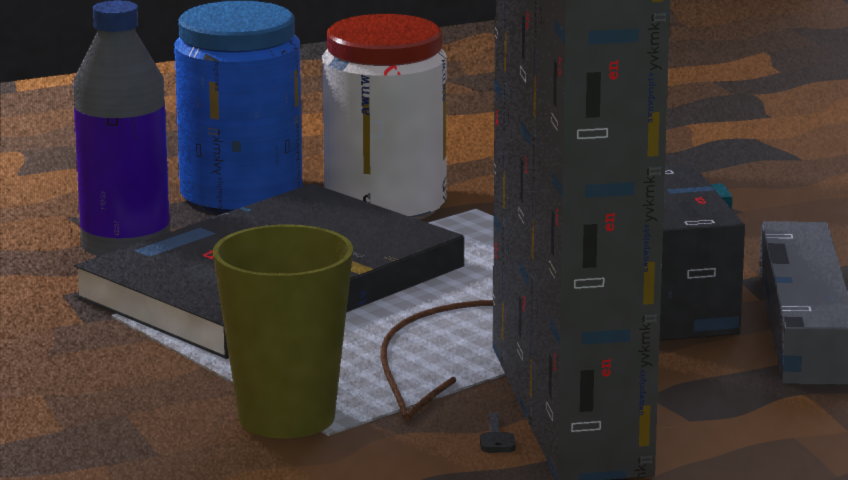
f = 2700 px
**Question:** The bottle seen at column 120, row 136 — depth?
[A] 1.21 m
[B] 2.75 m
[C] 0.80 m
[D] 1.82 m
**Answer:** D

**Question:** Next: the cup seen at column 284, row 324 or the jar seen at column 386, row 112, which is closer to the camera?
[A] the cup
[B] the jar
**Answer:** A

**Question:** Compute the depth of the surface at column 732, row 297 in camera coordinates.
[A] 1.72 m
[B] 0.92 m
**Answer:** A

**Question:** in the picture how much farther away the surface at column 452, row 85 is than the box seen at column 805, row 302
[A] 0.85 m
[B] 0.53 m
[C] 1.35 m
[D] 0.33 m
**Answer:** B

